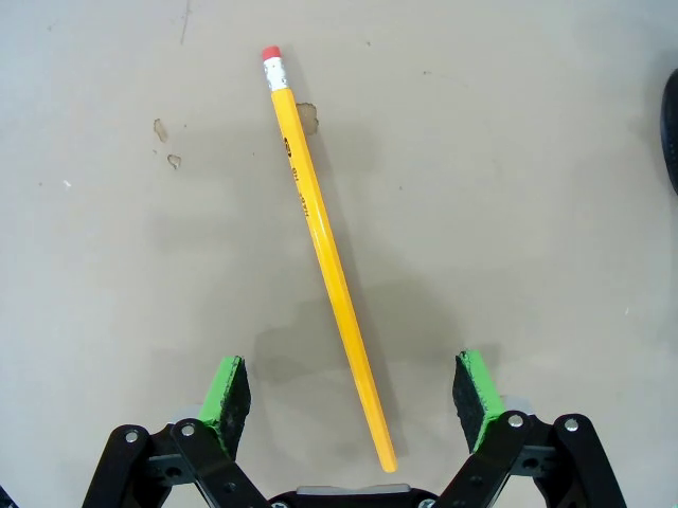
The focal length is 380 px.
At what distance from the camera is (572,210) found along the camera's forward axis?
140mm

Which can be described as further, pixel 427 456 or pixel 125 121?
pixel 427 456

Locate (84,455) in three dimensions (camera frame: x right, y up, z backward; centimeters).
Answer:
(-15.0, -11.8, -17.0)

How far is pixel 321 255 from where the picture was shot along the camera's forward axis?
138 mm

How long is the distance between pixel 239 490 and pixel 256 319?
8.0 centimetres

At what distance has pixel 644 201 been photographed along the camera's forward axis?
138 mm

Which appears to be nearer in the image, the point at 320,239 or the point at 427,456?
the point at 320,239

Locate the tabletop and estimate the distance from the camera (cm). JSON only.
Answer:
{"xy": [529, 159], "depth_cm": 13.6}

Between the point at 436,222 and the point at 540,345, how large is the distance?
0.076 metres

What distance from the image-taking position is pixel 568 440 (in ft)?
0.272

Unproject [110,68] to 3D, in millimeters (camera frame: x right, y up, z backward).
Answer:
(-95, 79, -128)

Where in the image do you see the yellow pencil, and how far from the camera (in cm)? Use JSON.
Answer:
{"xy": [322, 250], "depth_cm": 13.7}

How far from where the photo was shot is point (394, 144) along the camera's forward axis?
135mm

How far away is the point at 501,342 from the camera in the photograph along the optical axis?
0.498 feet

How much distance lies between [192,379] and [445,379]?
0.362ft

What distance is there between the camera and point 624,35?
0.122 metres

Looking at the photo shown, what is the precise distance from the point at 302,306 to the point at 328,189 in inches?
1.81

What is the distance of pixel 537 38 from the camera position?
0.410ft
